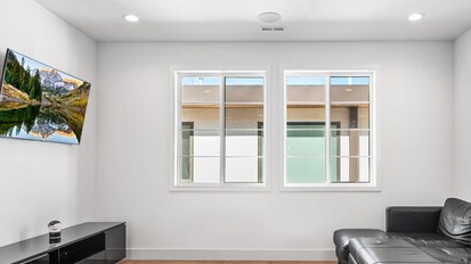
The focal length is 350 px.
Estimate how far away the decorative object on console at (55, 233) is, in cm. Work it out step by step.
Edges: (54, 220), (55, 243)
Physical size ≈ 21.8 cm
Size in pixels = √((55 − 54)² + (243 − 220)²) = 23 px
Distance = focal length × physical size ÷ size in pixels = 350 × 21.8 ÷ 23 = 331.7 cm
